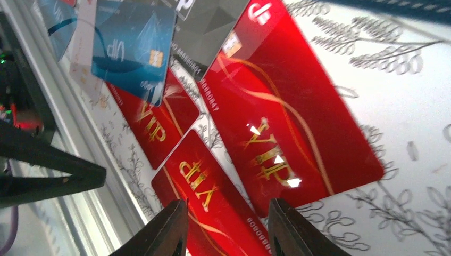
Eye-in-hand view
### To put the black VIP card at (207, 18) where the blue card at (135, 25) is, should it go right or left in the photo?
left

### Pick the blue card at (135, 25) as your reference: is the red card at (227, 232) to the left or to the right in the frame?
right

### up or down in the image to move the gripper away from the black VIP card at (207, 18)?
down

